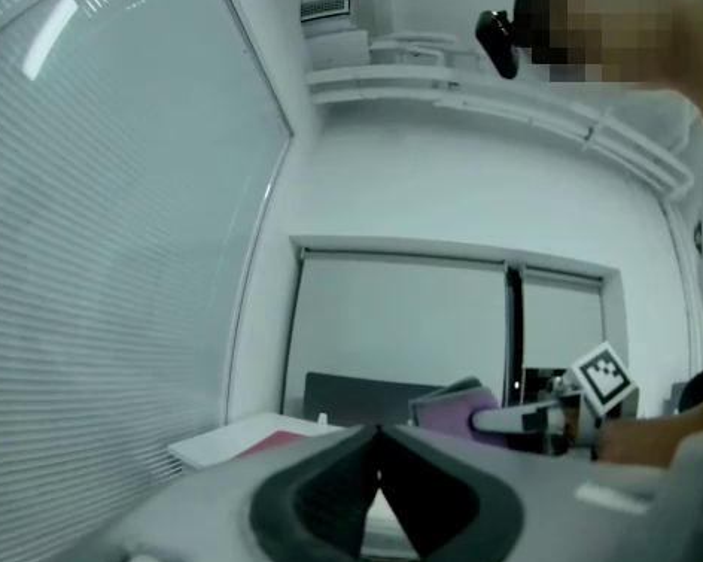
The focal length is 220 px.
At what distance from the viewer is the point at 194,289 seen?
2.664 feet

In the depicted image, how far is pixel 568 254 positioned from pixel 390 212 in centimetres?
118.8

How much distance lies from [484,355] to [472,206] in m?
0.942

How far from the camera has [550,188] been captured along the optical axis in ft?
4.180

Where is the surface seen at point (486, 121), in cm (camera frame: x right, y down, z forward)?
(112.3, -143.7, 160.1)

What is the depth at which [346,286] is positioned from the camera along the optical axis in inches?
57.36

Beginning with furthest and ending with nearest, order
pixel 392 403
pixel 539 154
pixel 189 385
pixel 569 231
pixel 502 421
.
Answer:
pixel 539 154, pixel 569 231, pixel 392 403, pixel 189 385, pixel 502 421

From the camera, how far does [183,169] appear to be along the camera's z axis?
0.725 meters

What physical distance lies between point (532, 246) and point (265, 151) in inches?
65.99

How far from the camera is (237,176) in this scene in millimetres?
1021

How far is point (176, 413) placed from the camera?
2.145 ft

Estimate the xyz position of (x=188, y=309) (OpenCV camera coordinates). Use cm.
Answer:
(-64.0, 9.1, 78.0)

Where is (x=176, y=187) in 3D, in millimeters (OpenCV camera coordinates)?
(-636, -361, 706)

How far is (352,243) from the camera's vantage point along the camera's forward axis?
1.482 metres

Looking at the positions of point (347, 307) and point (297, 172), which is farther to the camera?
point (297, 172)

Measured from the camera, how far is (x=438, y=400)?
0.808ft

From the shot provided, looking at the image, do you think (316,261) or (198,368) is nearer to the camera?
(198,368)

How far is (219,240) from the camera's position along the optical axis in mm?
944

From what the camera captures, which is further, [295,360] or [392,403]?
[295,360]

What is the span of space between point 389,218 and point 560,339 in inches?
55.19

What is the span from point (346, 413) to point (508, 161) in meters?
2.038

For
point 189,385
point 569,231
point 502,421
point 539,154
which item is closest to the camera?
point 502,421

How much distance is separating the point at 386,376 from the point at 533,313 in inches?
41.88
